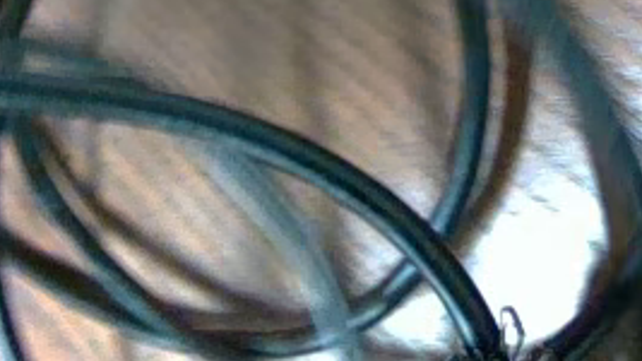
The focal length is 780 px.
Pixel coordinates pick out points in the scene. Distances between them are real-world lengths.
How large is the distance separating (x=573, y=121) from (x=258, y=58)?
59 mm

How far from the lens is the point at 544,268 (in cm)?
10.8

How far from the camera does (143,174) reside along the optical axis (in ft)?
0.530

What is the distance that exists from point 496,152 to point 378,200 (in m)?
0.023

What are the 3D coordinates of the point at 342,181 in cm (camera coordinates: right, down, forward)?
(0.3, 0.0, 10.0)

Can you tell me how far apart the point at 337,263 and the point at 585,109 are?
5.0 cm

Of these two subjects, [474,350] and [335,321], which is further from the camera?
[335,321]

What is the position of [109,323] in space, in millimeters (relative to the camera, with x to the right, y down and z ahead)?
(-42, 29, 173)

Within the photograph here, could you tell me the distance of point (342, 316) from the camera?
13.1 cm

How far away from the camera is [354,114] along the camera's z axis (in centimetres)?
12.7

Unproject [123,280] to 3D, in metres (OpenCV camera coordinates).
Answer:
(-0.037, 0.019, 0.163)

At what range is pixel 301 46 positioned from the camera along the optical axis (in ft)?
0.433

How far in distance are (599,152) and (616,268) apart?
0.016m

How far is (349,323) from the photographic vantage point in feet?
0.428

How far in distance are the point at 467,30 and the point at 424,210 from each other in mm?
29

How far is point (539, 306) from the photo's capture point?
0.359 feet

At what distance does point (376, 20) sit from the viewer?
0.122 meters

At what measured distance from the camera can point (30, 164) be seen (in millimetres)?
176
